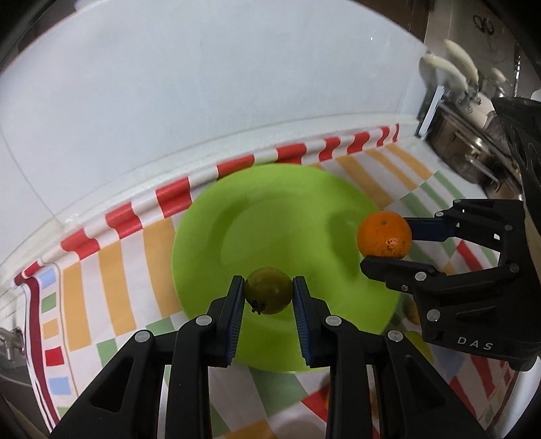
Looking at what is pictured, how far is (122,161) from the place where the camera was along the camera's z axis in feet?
0.530

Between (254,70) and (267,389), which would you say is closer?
(267,389)

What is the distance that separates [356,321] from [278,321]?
0.215ft

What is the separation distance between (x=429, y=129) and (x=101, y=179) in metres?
0.647

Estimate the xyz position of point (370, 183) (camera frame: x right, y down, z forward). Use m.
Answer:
(0.145, -0.065, 0.264)

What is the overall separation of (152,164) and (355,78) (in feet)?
0.949

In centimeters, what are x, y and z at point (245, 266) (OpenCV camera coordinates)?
(-2.0, 3.3, 18.3)

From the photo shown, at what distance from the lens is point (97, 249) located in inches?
7.30

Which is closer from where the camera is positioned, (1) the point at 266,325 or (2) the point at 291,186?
(1) the point at 266,325

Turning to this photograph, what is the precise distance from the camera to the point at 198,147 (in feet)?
0.662

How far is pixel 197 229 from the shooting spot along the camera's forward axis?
0.621 ft

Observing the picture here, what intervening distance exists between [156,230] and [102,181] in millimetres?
83

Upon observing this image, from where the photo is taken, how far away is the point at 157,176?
19.5 centimetres

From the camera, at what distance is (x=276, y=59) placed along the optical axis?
0.527ft

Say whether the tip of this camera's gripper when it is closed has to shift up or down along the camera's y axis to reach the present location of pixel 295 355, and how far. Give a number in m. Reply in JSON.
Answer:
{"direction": "down", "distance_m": 0.057}

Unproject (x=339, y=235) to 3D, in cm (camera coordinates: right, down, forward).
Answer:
(7.4, 0.7, 20.5)

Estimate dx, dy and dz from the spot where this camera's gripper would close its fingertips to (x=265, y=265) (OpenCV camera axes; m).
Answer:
(-0.002, -0.003, 0.054)

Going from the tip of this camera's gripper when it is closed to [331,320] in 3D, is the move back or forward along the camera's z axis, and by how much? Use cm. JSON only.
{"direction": "back", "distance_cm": 5.3}

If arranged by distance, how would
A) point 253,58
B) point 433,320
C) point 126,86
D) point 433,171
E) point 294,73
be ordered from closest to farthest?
point 433,320 < point 126,86 < point 253,58 < point 294,73 < point 433,171

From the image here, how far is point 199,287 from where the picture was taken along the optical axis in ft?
0.521

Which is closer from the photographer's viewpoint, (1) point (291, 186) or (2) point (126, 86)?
(2) point (126, 86)

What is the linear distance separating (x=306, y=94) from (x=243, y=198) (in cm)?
15.2

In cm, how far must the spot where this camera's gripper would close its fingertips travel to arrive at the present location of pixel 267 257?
5.9

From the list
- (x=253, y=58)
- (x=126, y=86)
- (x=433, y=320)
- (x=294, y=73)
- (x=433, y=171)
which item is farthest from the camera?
(x=433, y=171)

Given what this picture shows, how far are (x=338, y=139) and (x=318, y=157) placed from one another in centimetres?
4.1

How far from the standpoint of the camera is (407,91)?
0.921ft

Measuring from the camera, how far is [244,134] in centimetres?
21.9
